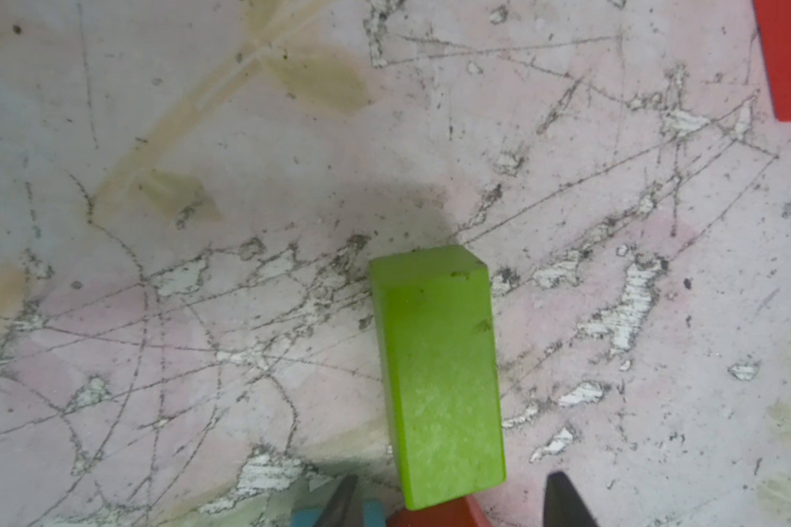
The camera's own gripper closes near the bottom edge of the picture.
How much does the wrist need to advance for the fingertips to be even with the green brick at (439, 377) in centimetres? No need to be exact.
4

